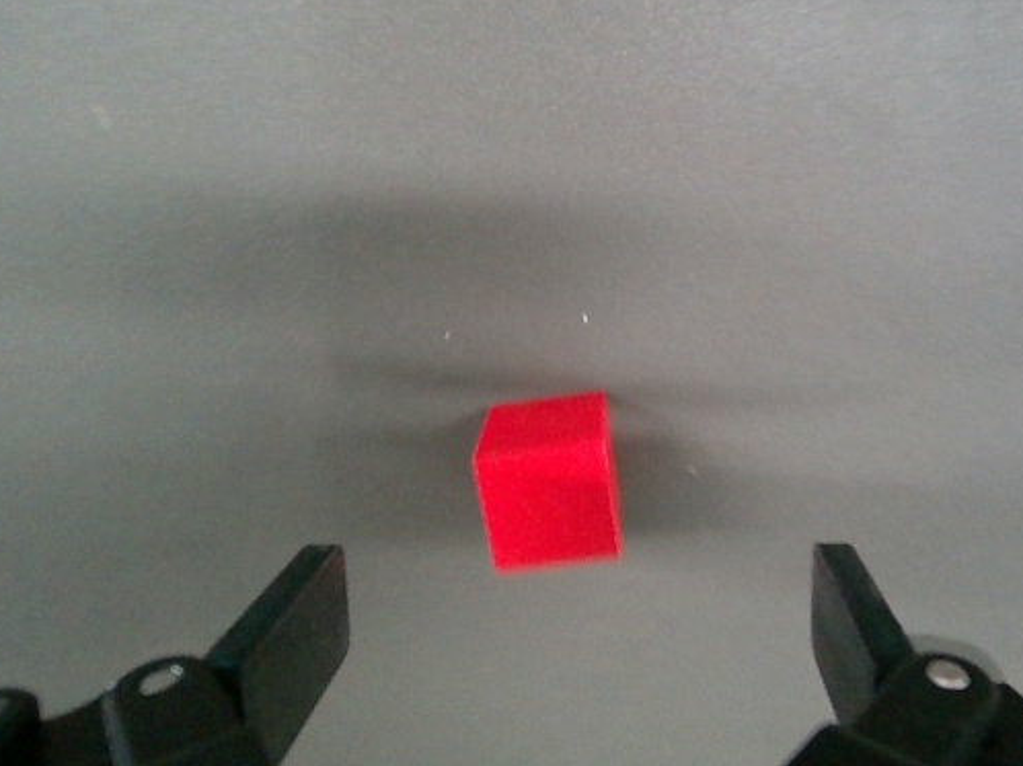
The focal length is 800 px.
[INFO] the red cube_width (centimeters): 3.5
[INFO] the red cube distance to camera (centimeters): 20.0
